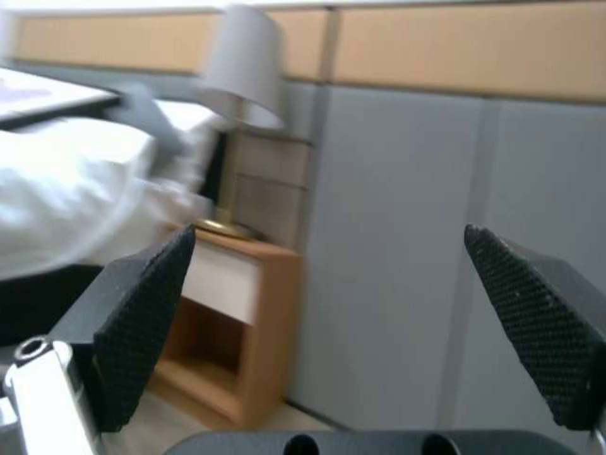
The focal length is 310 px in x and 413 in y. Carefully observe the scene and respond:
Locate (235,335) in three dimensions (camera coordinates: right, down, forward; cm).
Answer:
(-28.5, 34.9, 132.3)

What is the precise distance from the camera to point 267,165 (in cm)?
127.8

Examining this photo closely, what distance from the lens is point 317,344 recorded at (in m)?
1.20

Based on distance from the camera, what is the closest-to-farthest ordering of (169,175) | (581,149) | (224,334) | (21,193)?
1. (21,193)
2. (581,149)
3. (169,175)
4. (224,334)

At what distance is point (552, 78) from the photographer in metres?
0.89

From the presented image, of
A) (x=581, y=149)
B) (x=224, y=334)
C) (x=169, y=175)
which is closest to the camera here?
(x=581, y=149)

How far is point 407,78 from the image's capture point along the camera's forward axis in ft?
3.47

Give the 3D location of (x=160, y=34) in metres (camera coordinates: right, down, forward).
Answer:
(-0.700, -0.728, 1.516)

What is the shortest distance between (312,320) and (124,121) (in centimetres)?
83.0

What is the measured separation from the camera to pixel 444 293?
3.325ft

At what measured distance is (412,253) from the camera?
1.05 metres

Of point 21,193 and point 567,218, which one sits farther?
point 567,218

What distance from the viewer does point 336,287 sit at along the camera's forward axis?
1163mm

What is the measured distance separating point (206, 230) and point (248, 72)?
0.42 m

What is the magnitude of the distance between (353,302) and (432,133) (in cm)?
52.4

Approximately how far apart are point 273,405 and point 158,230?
2.028 ft

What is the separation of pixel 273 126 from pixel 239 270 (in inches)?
19.51

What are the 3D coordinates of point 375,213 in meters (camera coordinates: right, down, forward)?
(0.268, -0.039, 1.103)

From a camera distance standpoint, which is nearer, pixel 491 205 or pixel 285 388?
pixel 491 205

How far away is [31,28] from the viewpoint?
1.96m

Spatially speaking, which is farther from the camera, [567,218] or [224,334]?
[224,334]

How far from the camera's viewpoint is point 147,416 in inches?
39.00

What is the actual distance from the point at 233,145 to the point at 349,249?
523mm
